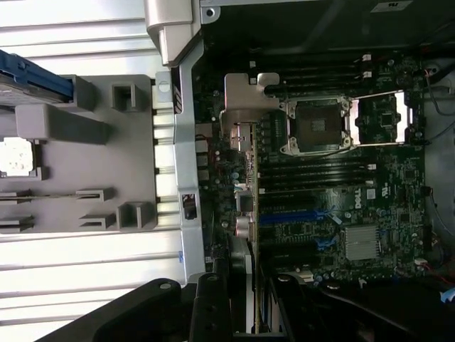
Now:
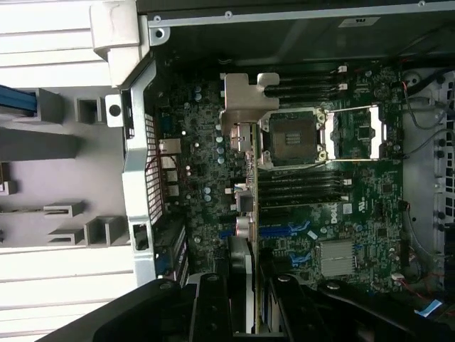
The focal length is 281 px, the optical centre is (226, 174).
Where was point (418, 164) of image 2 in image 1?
[438, 151]
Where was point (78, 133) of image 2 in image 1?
[109, 121]
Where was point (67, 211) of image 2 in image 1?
[98, 195]
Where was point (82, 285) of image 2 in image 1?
[110, 271]
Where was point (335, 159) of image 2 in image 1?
[360, 144]
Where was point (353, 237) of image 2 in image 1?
[377, 222]
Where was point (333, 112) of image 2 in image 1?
[357, 99]
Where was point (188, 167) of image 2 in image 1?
[217, 153]
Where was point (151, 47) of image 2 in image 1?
[202, 25]
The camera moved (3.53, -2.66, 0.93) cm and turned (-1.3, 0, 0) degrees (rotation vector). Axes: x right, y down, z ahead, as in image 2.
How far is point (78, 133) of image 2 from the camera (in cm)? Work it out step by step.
Match in image 1: (109, 121)
Lens distortion: small
With the camera's turn undone = (109, 121) rotated by (1.3, 0, 0) degrees = (108, 114)
Disparity in x = 108 - 78 = 30 px
Pixels from centre = 108 - 226 = -118 px
Depth = (focal length × move right - pixels from centre × move ahead) / disparity = (281 × 3.53 - (-118) × 0.93) / 30 = (991.93 - (-109.74)) / 30 = 1101.67 / 30 = 36.7 cm
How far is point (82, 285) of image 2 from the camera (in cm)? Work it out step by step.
Match in image 1: (110, 271)
Lens distortion: small
With the camera's turn undone = (110, 271) rotated by (1.3, 0, 0) degrees = (111, 264)
Disparity in x = 111 - 82 = 29 px
Pixels from centre = 111 - 226 = -115 px
Depth = (focal length × move right - pixels from centre × move ahead) / disparity = (281 × 3.53 - (-115) × 0.93) / 29 = (991.93 - (-106.95)) / 29 = 1098.88 / 29 = 37.9 cm
